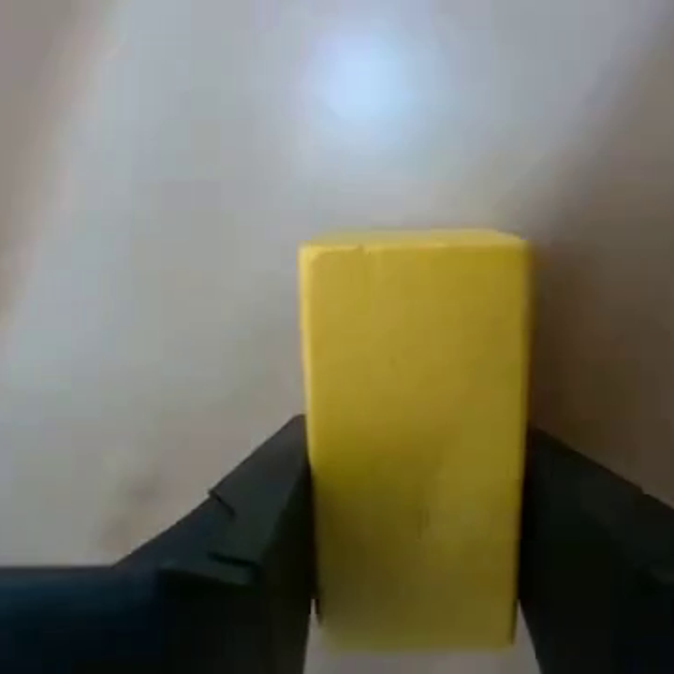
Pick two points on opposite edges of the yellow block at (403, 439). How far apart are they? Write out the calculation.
Physical size ≈ 2.9 cm
Edge pixels: (309, 439), (523, 439)
Apparent size = 523 - 309 = 214 px
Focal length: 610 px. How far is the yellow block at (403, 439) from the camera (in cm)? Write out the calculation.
Distance from the camera = focal length × physical size / apparent size = 610 × 2.9 / 214 = 8.3 cm
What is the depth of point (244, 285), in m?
0.12
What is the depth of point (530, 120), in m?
0.10
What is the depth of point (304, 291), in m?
0.08
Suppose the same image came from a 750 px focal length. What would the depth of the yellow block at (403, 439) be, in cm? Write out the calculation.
Distance from the camera = focal length × physical size / apparent size = 750 × 2.9 / 214 = 10.2 cm
